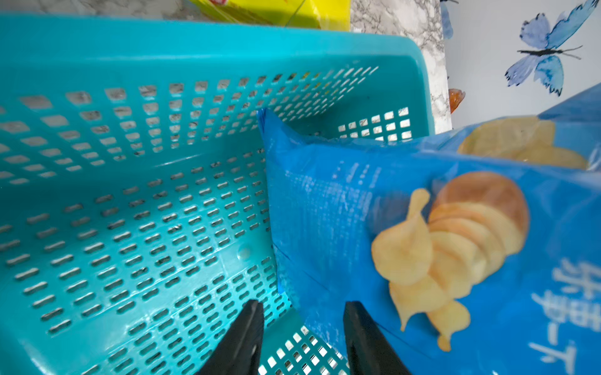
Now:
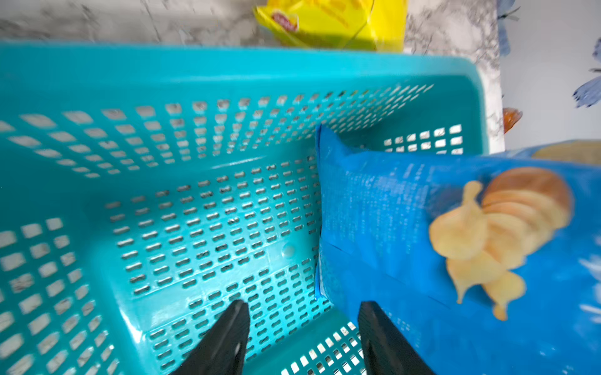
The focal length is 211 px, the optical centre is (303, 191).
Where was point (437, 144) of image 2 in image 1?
[387, 128]
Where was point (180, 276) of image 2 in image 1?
[112, 301]
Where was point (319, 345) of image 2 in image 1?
[287, 342]
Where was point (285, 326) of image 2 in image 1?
hidden
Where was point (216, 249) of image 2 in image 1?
[156, 264]
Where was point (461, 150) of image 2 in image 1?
[409, 133]
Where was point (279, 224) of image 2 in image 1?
[231, 225]
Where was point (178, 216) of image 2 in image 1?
[101, 232]
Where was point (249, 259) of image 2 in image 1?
[199, 268]
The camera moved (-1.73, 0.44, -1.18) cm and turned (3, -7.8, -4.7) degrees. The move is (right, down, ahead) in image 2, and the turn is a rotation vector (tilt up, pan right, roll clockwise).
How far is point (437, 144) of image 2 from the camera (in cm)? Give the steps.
In image 1: (387, 128)
Lens distortion: small
Without the rotation = (387, 128) rotated by (-3, 7.8, 4.7) degrees = (426, 145)
Disparity in x = 426 - 437 = -11 px
Pixels from centre = 426 - 303 = 123 px
Depth = (focal length * move right - pixels from centre * move ahead) / disparity = (211 * (-1.73) - 123 * (-1.18)) / (-11) = (-365.03 - (-145.14)) / (-11) = -219.89 / (-11) = 20.0 cm
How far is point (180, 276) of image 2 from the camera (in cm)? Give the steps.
In image 1: (112, 301)
Lens distortion: small, but non-square pixels can throw off triangulation
Estimated depth ≈ 17.2 cm
